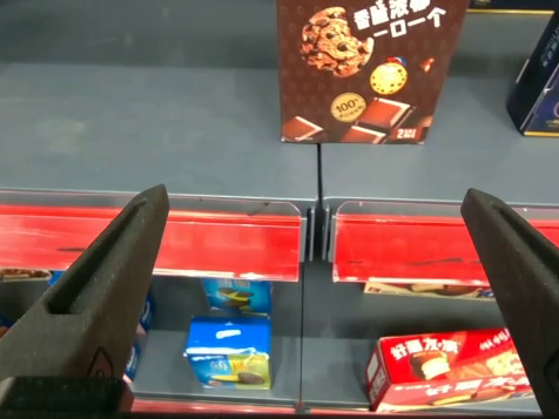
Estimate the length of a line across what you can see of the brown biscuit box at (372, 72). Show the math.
Actual size ≈ 9.1 cm
Edge pixels: (281, 72), (445, 72)
Size in pixels = 445 - 281 = 164 px
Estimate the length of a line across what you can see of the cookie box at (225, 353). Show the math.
Actual size ≈ 10.2 cm
Edge pixels: (184, 353), (269, 353)
Size in pixels = 269 - 184 = 85 px
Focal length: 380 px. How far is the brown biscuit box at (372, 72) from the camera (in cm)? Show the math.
Depth = focal length * actual size / size in pixels = 380 * 9.1 / 164 = 21.1 cm
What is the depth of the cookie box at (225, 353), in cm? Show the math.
Depth = focal length * actual size / size in pixels = 380 * 10.2 / 85 = 45.6 cm
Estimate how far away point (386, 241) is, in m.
0.220
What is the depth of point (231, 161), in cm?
24.1
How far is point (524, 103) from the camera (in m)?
0.250
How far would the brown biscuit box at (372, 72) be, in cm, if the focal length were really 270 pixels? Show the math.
Depth = focal length * actual size / size in pixels = 270 * 9.1 / 164 = 15.0 cm
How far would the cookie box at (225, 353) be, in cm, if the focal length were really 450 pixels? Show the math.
Depth = focal length * actual size / size in pixels = 450 * 10.2 / 85 = 54.0 cm
